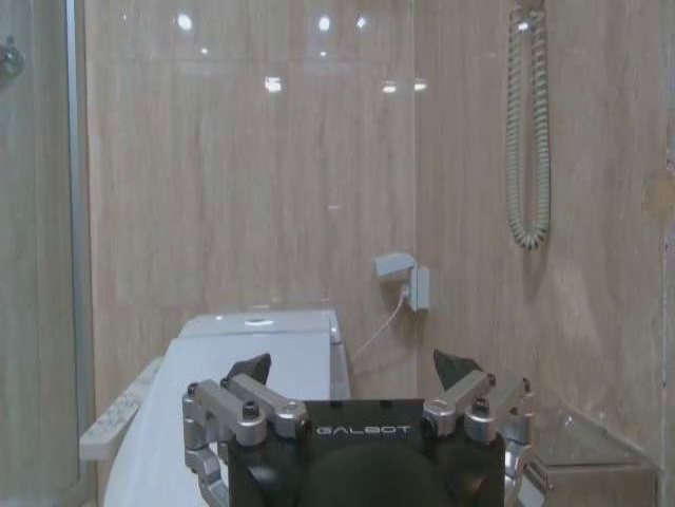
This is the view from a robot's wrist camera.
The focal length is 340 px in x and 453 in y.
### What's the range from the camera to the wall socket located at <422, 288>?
95.8 centimetres

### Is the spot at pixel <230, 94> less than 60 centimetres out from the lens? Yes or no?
No

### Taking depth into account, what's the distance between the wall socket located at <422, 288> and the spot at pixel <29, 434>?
112.4 centimetres

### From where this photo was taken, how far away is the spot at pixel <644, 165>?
32.5 centimetres

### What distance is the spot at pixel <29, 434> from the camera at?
91.8 centimetres

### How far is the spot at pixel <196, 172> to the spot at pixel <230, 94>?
20.0 centimetres

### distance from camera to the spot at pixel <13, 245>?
88.1 centimetres

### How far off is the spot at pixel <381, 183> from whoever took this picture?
102.8 centimetres

